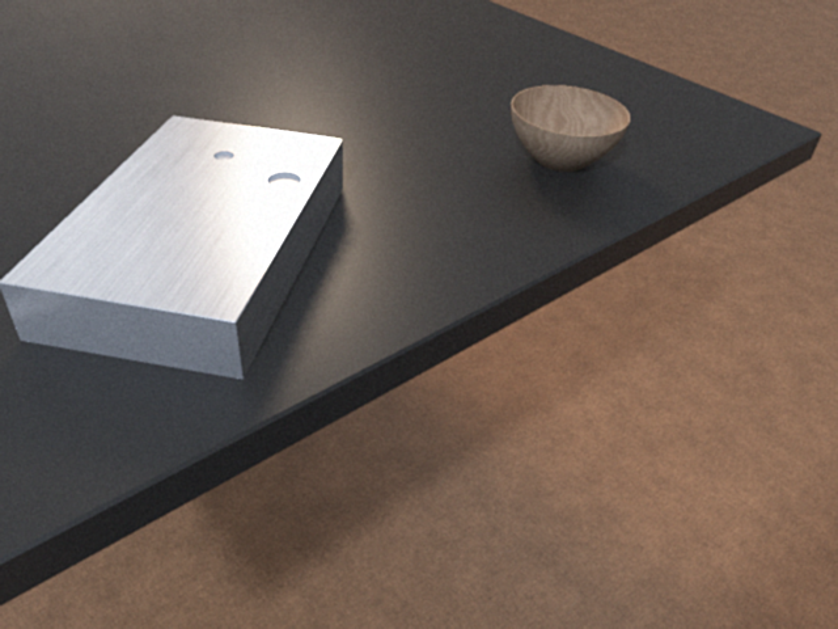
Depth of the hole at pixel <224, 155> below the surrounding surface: 0.003 meters
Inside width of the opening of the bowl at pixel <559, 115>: 0.093 meters
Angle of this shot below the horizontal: 40°
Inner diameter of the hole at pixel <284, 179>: 0.023 meters
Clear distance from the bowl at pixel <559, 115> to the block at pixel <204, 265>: 0.142 meters
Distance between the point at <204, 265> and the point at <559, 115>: 0.362 meters
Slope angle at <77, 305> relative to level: 90°
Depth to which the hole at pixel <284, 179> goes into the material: 0.005 meters
